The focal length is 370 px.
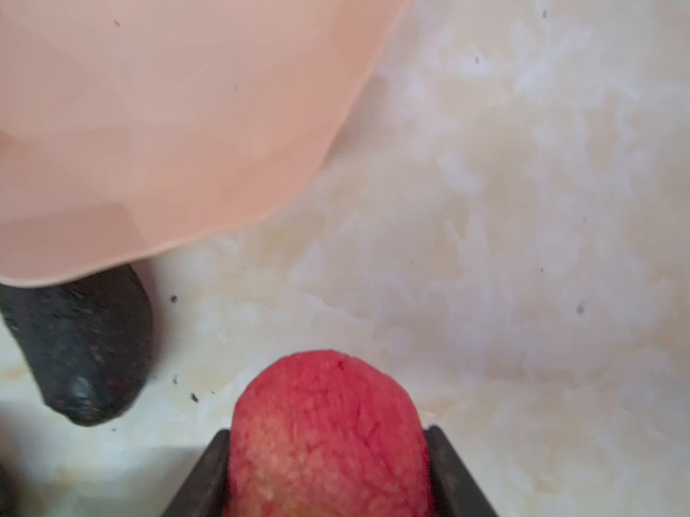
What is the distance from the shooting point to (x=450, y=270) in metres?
0.187

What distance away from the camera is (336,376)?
0.087 m

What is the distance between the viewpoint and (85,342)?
0.482 ft

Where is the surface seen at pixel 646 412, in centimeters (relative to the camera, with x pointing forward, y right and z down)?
(17.7, 13.2, 6.3)

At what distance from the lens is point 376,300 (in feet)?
0.612

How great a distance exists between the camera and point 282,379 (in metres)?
0.086

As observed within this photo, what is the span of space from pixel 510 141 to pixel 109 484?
0.835 feet

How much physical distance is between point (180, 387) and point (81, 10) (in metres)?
0.203

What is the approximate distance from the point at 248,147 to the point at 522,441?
17.8 centimetres

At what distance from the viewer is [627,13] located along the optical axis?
7.77 inches

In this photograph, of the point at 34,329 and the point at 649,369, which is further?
the point at 649,369

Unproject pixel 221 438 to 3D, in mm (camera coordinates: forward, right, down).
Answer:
(89, -29, 39)

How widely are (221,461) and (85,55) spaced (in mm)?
223

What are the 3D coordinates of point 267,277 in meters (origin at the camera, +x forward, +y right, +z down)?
(0.190, -0.040, 0.009)

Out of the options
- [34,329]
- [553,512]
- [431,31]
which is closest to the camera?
[34,329]

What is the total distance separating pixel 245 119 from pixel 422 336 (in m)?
0.133

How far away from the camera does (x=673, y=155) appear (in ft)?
0.618

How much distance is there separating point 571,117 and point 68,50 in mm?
272

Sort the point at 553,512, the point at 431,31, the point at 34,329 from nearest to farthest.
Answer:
the point at 34,329 < the point at 553,512 < the point at 431,31

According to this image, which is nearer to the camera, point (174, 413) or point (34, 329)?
point (34, 329)

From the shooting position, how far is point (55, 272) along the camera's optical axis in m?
0.125

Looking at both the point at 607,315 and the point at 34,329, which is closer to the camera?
the point at 34,329

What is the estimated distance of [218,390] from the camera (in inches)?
7.29
